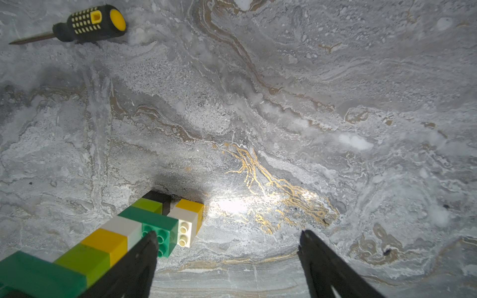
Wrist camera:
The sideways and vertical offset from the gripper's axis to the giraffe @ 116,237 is 11 centimetres to the left and 5 centimetres down.
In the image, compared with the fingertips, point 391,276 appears lower.
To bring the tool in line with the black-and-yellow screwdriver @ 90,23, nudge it left.
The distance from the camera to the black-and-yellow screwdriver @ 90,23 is 18 centimetres.
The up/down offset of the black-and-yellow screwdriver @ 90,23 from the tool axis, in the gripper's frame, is 12 centimetres up.
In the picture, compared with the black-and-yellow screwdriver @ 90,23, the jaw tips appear lower.
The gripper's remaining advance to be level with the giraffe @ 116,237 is 4 centimetres.
